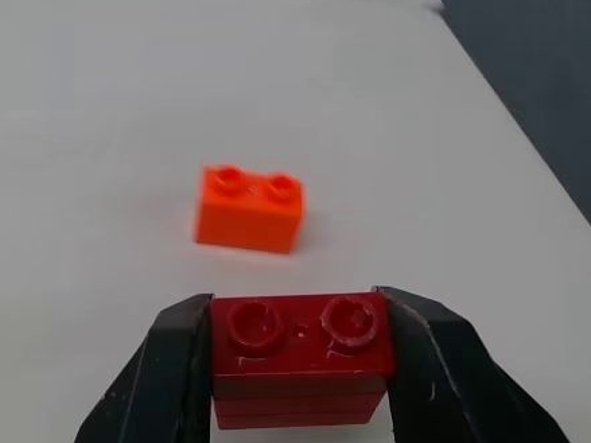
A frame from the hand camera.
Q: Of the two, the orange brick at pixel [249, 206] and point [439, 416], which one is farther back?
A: orange brick at pixel [249, 206]
